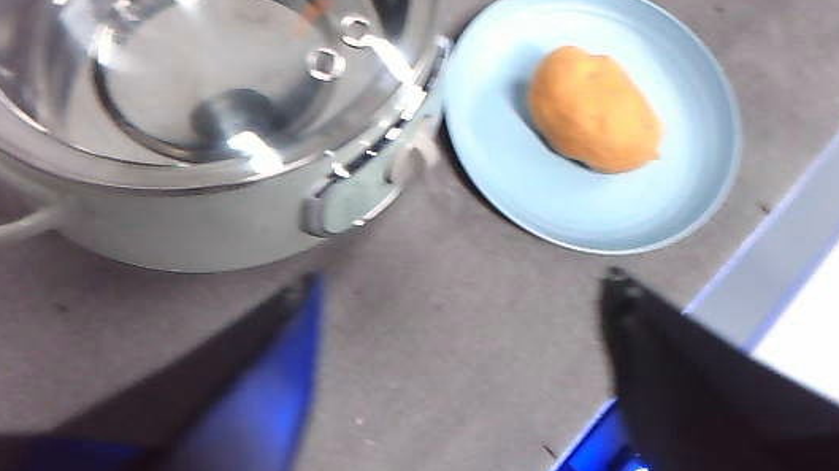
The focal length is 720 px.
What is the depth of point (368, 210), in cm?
38.6
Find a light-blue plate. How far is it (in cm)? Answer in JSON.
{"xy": [593, 211], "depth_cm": 46.2}
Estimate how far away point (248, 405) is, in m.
0.10
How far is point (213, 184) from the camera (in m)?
0.29
